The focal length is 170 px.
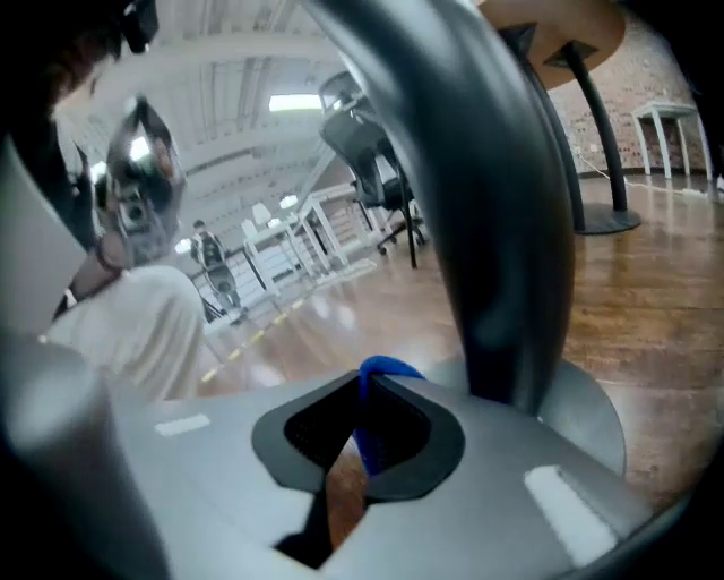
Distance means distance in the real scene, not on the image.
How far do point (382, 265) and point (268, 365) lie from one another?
815 millimetres

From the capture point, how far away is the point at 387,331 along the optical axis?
1.443 feet

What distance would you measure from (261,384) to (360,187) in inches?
48.95

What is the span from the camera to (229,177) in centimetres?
271.6

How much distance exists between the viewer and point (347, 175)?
3.871 m

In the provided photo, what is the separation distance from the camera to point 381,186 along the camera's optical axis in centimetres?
100.8

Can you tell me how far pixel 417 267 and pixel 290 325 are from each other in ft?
2.271

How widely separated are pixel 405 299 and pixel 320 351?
314 millimetres

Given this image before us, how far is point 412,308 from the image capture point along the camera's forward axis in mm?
483

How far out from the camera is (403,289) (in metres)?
0.625

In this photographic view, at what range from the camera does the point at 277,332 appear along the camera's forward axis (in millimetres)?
807

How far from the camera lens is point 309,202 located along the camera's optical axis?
1557 millimetres

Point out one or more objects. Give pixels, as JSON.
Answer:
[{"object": "black coat-rack pole", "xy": [485, 225]}]

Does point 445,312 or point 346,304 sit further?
point 346,304

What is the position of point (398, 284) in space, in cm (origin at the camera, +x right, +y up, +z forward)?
(13.3, 0.8, 68.1)

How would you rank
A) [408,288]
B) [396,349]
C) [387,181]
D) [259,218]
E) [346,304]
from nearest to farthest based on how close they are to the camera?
[396,349]
[408,288]
[346,304]
[387,181]
[259,218]

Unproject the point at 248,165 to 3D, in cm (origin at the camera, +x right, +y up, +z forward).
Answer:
(-254.6, 261.9, 279.3)

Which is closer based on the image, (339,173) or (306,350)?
(306,350)
